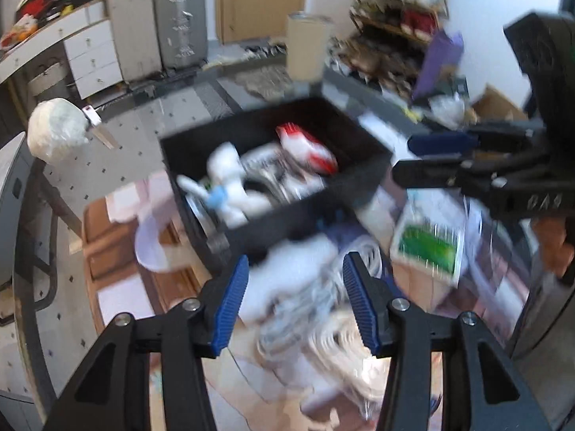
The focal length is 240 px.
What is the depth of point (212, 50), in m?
1.730
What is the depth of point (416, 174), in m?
0.134
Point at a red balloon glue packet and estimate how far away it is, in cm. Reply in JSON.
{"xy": [309, 150], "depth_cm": 23.3}
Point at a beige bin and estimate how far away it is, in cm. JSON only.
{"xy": [307, 47], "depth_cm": 36.0}
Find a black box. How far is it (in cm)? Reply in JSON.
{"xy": [281, 224], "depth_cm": 17.0}
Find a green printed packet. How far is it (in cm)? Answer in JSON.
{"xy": [428, 244], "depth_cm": 21.5}
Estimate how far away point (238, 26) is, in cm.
180.1
